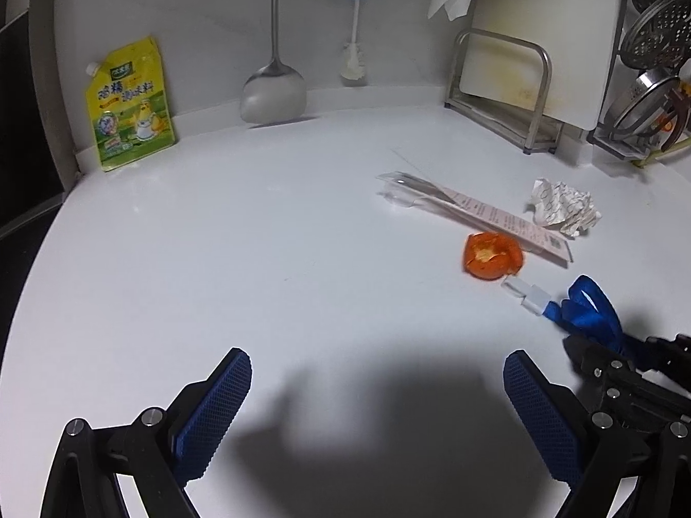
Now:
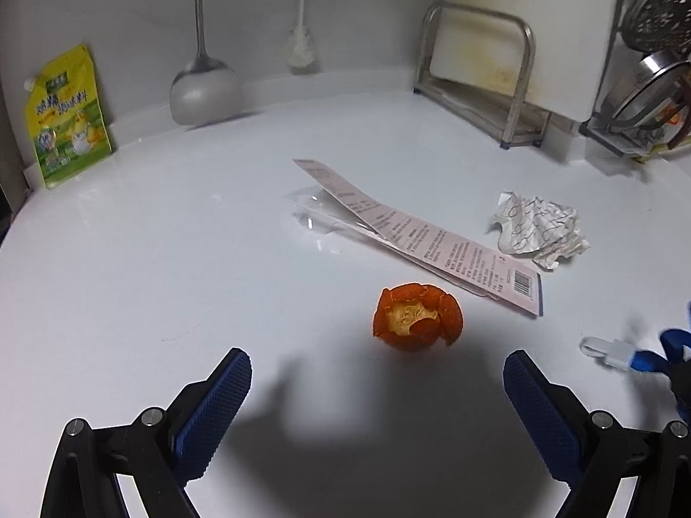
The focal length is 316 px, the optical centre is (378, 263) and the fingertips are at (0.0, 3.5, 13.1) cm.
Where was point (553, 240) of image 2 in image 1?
[575, 212]
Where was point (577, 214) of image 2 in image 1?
[590, 195]
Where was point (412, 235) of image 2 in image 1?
[476, 208]
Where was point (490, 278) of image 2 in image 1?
[534, 238]
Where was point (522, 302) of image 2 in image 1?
[558, 252]
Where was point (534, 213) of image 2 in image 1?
[560, 194]
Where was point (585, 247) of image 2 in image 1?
[598, 217]
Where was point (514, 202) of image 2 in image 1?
[545, 186]
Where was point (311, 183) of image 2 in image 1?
[386, 171]
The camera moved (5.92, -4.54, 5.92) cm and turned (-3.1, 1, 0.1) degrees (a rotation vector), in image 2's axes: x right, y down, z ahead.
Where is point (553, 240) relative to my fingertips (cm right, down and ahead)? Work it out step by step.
Same point in image 1: (575, 212)
Lens distortion: too large to triangulate
Depth ≈ 19.3 cm
Right of the camera ≈ 12.0 cm
Down from the camera ≈ -1.6 cm
From the fingertips = (right, down, depth) − fingertips = (12.0, -1.6, 19.3) − (0.0, 3.5, 13.1) = (12.0, -5.1, 6.2) cm
Between the fingers? no
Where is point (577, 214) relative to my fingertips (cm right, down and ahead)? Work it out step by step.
Same point in image 1: (590, 195)
Lens distortion: too large to triangulate
Depth ≈ 19.1 cm
Right of the camera ≈ 14.1 cm
Down from the camera ≈ -3.5 cm
From the fingertips = (right, down, depth) − fingertips = (14.1, -3.5, 19.1) − (0.0, 3.5, 13.1) = (14.1, -7.0, 6.0) cm
Between the fingers? no
